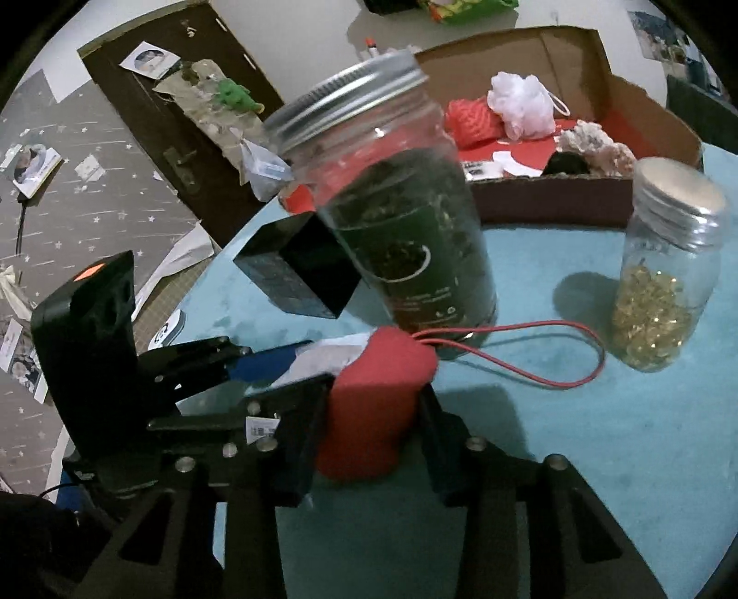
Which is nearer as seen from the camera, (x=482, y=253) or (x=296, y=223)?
(x=482, y=253)

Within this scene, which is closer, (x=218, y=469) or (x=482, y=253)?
(x=218, y=469)

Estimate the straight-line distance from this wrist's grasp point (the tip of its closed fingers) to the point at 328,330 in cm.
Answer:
7.5

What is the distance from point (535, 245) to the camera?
0.494 feet

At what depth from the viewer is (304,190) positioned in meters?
0.277

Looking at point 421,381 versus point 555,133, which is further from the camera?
point 555,133

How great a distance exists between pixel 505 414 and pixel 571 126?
35.5 cm

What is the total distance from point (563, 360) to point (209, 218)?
4.281ft

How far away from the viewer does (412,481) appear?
10.5cm

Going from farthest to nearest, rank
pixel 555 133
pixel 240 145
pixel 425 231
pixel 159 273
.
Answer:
pixel 240 145 → pixel 159 273 → pixel 555 133 → pixel 425 231

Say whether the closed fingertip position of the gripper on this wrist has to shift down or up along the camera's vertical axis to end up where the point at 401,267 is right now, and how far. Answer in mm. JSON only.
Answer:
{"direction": "up", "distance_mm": 55}

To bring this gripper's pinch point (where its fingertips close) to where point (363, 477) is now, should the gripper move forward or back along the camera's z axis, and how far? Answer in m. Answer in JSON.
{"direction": "back", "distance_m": 0.020}

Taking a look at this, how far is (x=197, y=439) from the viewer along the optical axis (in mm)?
107

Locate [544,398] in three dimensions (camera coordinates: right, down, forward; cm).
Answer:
(7.3, 3.3, 9.9)

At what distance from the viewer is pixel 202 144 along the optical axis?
92.3 centimetres

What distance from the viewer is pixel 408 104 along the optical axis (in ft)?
0.200

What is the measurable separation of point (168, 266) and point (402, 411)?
1.124 m

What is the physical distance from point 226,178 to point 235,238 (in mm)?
817

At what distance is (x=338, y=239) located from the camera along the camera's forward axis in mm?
99

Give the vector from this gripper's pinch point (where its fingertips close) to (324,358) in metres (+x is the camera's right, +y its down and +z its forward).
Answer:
(-0.027, -0.014, 0.029)

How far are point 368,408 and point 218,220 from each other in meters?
1.270

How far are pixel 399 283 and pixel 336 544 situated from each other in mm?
117

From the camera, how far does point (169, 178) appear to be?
848 mm

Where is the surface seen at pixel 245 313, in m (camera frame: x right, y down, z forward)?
(-0.129, -0.007, 0.274)

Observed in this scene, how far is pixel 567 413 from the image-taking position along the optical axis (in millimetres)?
90

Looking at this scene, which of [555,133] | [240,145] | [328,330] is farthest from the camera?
[240,145]

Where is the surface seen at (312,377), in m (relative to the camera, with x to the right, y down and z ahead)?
(-0.031, 0.031, 0.149)
